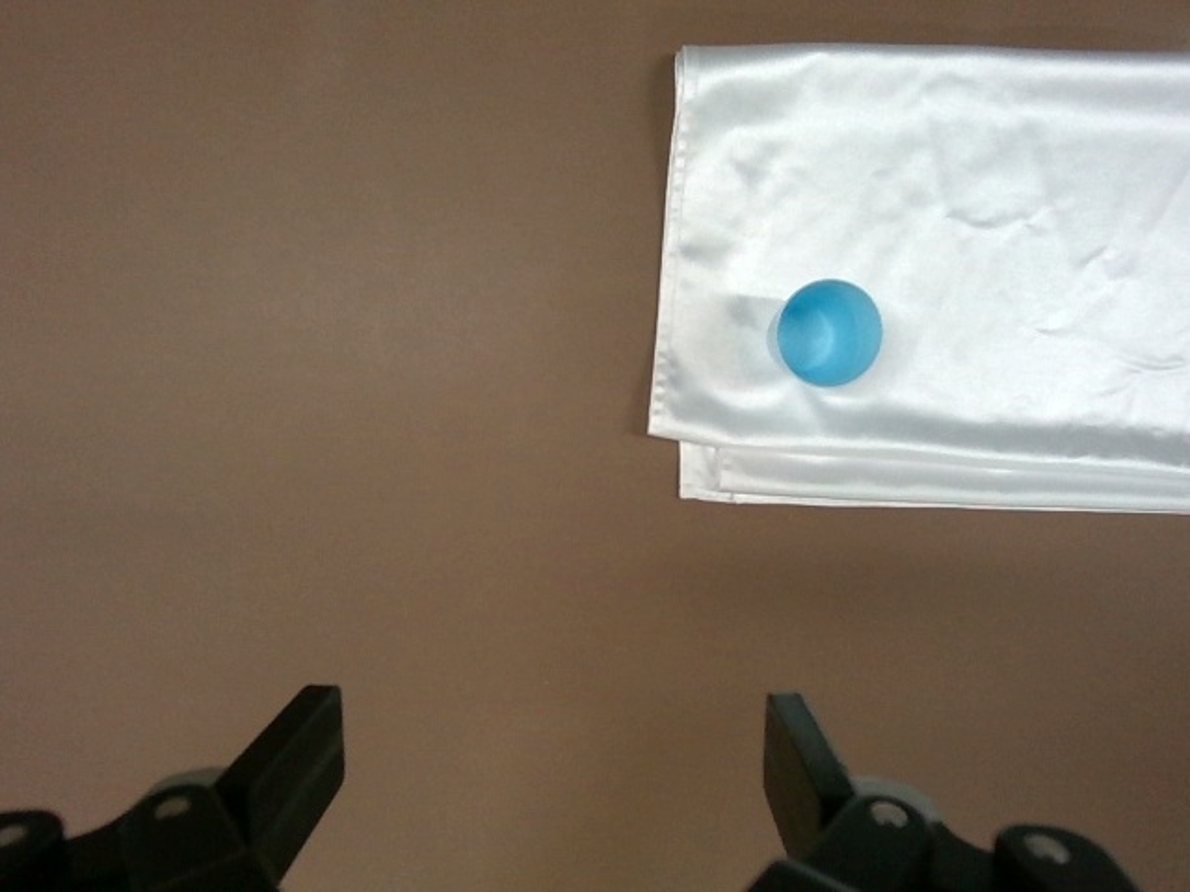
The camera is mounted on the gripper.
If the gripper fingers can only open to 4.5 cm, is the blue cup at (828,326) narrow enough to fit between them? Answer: nope
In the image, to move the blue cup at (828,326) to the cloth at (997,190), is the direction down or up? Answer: up
